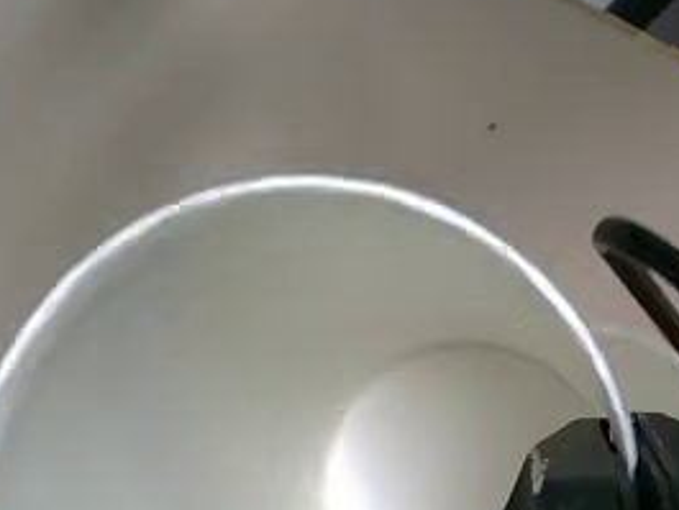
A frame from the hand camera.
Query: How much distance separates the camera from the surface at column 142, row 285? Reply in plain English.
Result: The estimated depth of the surface at column 142, row 285 from the camera is 0.114 m.
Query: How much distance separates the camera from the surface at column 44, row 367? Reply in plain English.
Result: The estimated depth of the surface at column 44, row 367 from the camera is 0.112 m.
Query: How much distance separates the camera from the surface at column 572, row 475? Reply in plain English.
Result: The estimated depth of the surface at column 572, row 475 from the camera is 0.073 m.
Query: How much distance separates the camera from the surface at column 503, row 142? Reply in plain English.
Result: The estimated depth of the surface at column 503, row 142 from the camera is 0.350 m.
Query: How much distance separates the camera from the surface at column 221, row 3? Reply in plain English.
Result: The estimated depth of the surface at column 221, row 3 from the camera is 0.456 m.
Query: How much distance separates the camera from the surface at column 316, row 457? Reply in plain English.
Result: The estimated depth of the surface at column 316, row 457 from the camera is 0.155 m.
